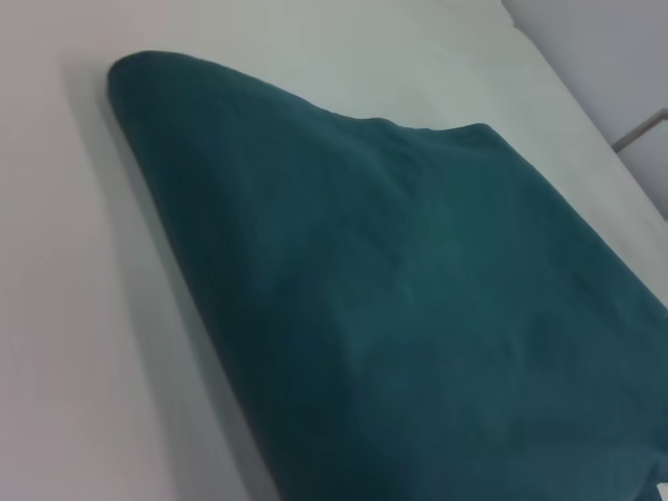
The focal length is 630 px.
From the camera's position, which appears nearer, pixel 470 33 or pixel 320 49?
pixel 320 49

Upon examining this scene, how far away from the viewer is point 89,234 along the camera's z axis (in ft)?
0.692

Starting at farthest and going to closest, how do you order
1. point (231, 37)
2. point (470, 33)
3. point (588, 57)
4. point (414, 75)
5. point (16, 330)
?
point (588, 57)
point (470, 33)
point (414, 75)
point (231, 37)
point (16, 330)

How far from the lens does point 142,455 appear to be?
182 millimetres

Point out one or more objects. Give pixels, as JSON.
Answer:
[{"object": "folded shirt", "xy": [418, 292]}]

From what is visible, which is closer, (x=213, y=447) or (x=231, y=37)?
(x=213, y=447)

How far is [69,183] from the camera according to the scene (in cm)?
21.8

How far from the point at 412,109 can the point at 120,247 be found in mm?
275

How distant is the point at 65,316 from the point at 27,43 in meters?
0.116

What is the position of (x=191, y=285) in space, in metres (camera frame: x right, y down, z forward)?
(-0.047, 0.011, 0.223)

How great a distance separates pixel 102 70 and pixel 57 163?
5.9 centimetres

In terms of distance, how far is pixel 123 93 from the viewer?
0.794 feet

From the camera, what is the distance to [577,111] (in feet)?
2.382

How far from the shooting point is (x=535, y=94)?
654mm

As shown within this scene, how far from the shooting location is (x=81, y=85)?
9.71 inches

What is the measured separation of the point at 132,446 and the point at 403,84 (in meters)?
0.339

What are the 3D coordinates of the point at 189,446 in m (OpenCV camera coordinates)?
(-0.042, 0.058, 0.193)

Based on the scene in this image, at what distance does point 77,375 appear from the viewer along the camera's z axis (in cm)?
18.2
